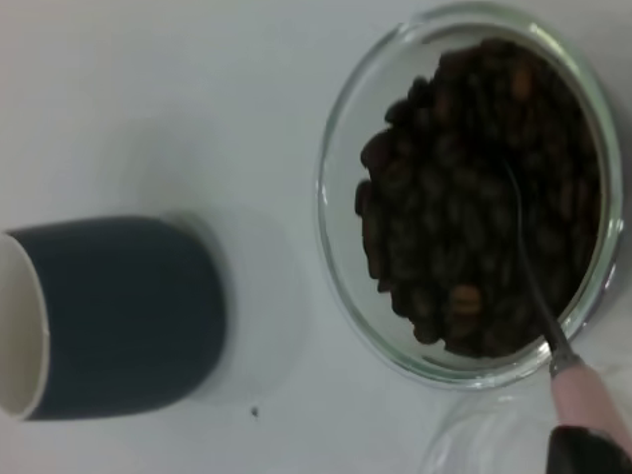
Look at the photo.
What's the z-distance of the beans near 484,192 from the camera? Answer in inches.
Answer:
7.9 inches
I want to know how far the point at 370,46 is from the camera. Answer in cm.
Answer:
31.5 centimetres
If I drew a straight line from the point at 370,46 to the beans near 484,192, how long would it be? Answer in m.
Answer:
0.132 metres
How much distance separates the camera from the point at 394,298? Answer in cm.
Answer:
21.8 centimetres
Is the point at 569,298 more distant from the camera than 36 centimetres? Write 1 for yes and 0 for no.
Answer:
0
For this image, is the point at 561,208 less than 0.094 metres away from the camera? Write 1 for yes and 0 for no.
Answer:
0
